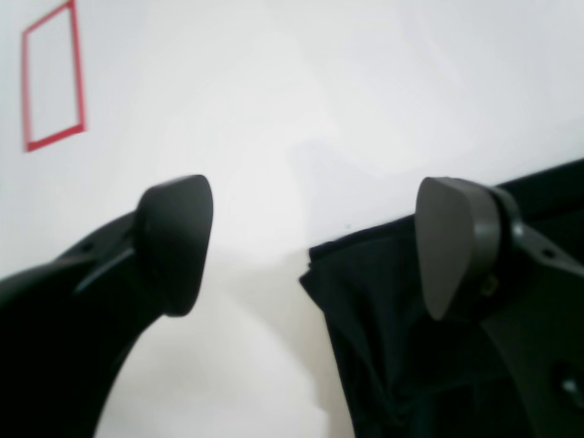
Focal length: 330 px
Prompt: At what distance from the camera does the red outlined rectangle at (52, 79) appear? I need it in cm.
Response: about 40.9 cm

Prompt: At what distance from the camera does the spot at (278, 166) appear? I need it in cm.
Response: about 25.5 cm

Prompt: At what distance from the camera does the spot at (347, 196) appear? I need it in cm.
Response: about 22.8 cm

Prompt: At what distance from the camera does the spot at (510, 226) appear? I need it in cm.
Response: about 6.9 cm

